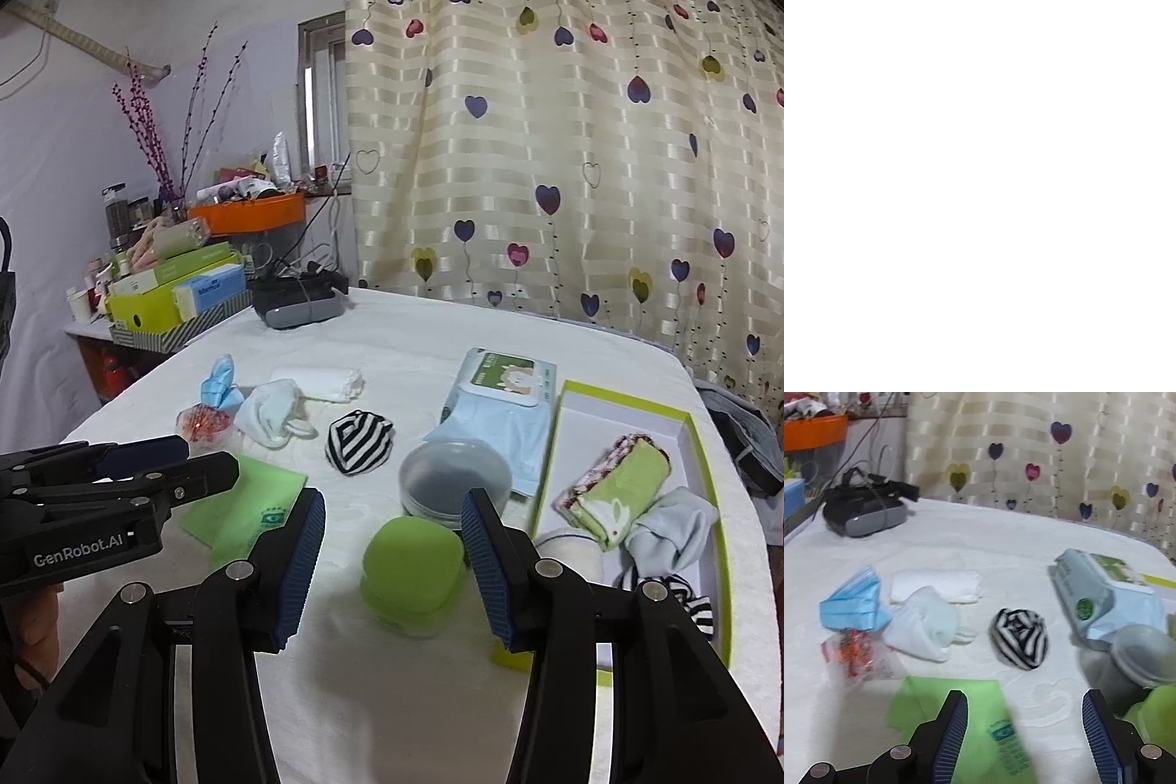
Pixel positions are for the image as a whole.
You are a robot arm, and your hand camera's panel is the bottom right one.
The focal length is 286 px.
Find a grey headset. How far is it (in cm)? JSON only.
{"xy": [863, 512], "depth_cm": 36.2}
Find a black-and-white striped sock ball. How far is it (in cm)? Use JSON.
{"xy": [1020, 643], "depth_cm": 25.2}
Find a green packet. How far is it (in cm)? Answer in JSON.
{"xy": [977, 725], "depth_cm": 19.9}
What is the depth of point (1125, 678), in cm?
21.3
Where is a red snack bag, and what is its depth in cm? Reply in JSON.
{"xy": [854, 653], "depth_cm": 19.4}
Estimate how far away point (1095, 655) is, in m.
0.291
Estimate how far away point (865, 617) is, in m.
0.201
